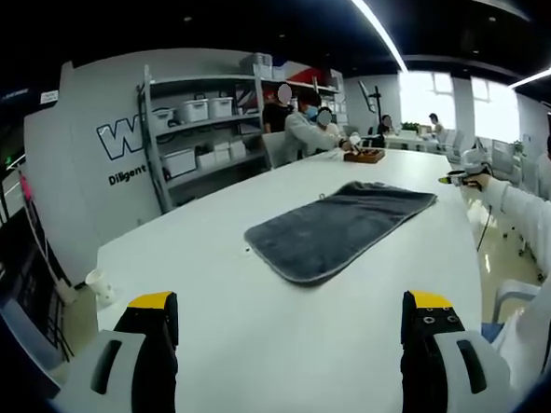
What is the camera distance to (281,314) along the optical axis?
0.320 metres

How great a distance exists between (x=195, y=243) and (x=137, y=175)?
210.0 centimetres

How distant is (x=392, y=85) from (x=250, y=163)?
205.85 inches

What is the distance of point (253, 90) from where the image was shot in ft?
9.798

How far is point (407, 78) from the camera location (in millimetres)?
4046

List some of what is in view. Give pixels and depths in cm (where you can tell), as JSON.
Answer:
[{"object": "dark grey towel", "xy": [339, 228], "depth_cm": 54.1}, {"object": "wooden tray", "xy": [365, 155], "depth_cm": 130.4}, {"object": "small white cup", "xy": [99, 284]}, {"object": "white table", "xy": [264, 356], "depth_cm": 24.2}]

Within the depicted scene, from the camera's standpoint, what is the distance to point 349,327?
0.871 ft

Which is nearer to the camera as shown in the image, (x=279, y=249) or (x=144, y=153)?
(x=279, y=249)

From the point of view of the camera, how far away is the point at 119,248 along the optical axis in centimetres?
61.5

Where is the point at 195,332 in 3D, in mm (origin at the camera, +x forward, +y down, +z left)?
(290, 232, 153)

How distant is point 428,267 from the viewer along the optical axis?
1.088 feet

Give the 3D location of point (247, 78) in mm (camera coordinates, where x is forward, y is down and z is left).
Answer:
(2200, -1686, 393)

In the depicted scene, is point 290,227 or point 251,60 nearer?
point 290,227

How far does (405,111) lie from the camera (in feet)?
14.973

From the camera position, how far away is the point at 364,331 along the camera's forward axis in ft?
0.821

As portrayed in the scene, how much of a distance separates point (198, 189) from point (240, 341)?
2.670 m

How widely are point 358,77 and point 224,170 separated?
5.620 m

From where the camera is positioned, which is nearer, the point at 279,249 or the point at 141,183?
the point at 279,249
